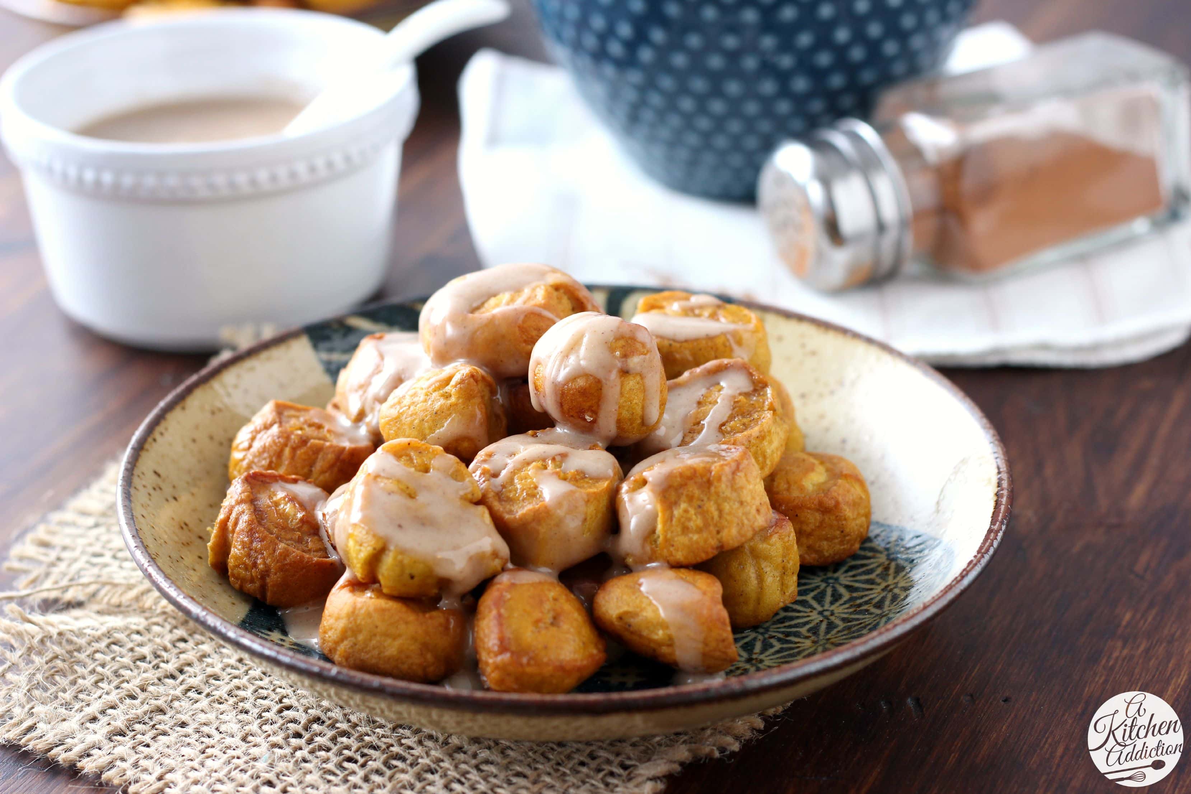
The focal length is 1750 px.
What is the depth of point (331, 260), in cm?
50.2
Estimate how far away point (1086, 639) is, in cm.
39.0
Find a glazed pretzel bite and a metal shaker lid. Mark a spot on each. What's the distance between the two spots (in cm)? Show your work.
Glazed pretzel bite: at (499, 317), depth: about 38.1 cm
Metal shaker lid: at (837, 206), depth: about 50.8 cm
Gap across the image: about 9.9 cm
Depth gap = 50.8 - 38.1 = 12.7 cm
Total distance = sqrt(gap across the image^2 + depth gap^2) = sqrt(9.9^2 + 12.7^2) = 16.1 cm
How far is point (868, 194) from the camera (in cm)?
50.9
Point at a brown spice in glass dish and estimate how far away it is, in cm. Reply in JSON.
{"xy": [1019, 196], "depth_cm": 51.6}
